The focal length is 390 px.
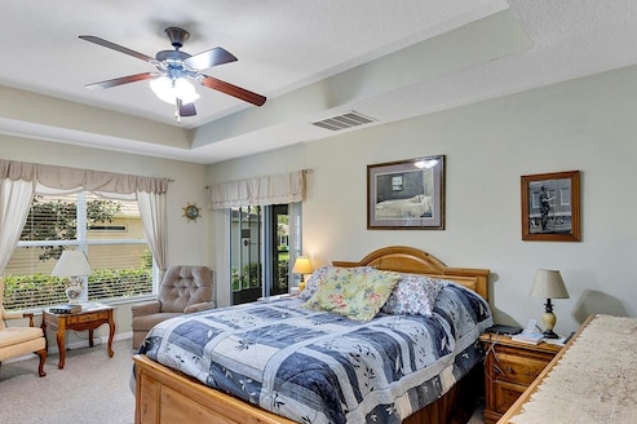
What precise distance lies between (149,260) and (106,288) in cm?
66

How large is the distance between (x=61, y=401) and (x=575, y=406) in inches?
146

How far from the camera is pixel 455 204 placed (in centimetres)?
350

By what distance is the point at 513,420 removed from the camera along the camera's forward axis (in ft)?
3.39

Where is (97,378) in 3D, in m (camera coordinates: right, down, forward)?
(-2.16, 1.63, 3.74)

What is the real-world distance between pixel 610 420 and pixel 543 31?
2.05 m

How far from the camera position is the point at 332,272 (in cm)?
348

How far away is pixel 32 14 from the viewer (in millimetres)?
2481

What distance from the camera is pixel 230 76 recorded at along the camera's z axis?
3459mm

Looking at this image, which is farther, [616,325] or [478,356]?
[478,356]

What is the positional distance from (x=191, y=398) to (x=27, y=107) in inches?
131

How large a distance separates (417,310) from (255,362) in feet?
4.34

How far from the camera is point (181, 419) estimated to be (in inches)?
88.0

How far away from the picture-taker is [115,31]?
8.82 ft

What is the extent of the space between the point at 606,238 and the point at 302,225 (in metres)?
2.99

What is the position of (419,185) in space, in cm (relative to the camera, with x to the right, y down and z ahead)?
(95, -24, 373)

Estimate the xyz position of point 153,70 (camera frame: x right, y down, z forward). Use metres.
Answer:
(-1.36, -1.15, 3.28)

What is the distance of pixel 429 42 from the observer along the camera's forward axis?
282 centimetres

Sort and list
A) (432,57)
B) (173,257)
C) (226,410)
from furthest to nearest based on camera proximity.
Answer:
(173,257) → (432,57) → (226,410)

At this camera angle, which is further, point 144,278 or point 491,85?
point 144,278

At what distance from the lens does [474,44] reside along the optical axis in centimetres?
262

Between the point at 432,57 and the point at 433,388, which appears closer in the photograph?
the point at 433,388

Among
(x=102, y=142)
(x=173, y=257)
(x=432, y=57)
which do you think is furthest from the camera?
(x=173, y=257)
